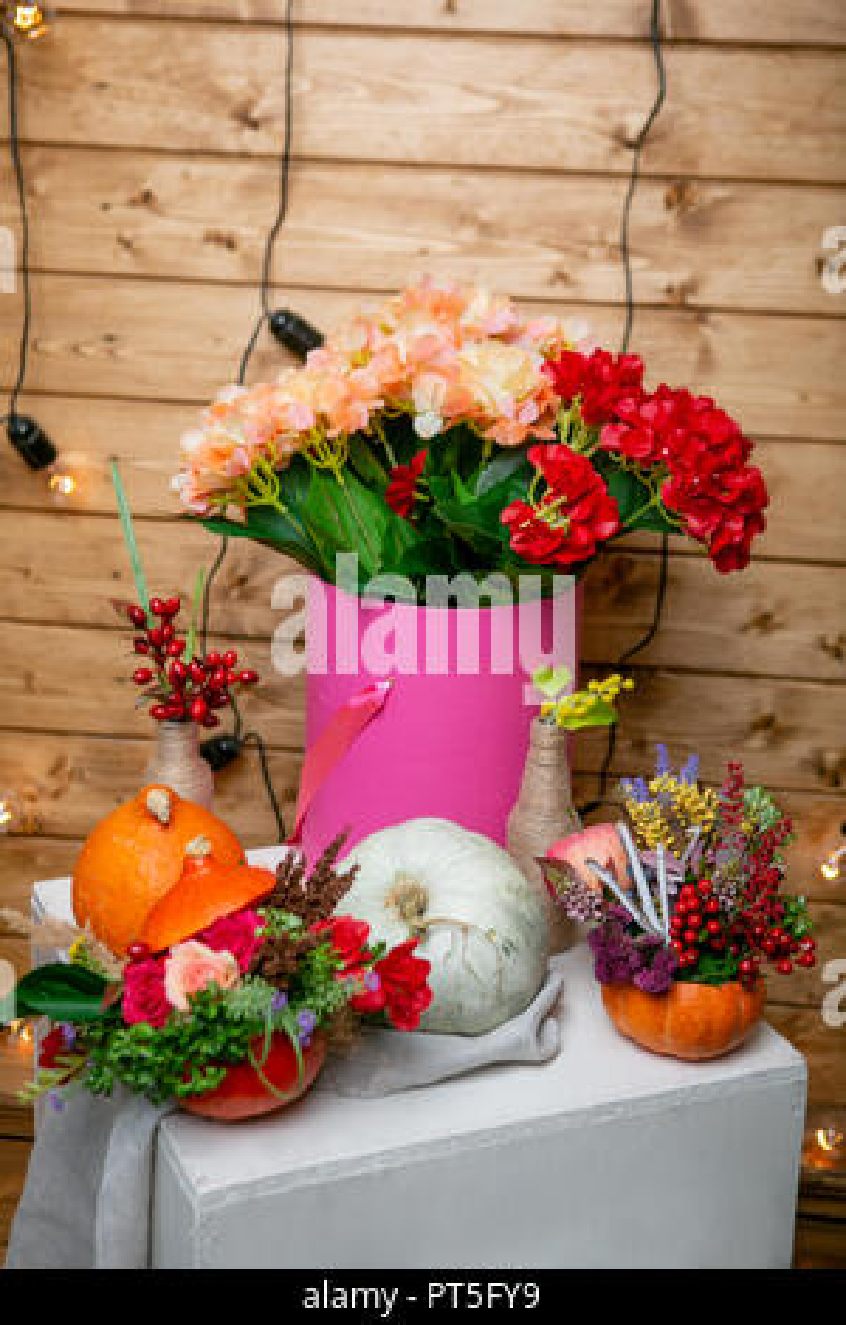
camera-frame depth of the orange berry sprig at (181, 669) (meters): 2.05
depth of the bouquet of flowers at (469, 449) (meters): 2.13
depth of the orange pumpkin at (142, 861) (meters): 1.93
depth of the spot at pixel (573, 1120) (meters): 1.84
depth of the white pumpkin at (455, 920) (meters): 1.88
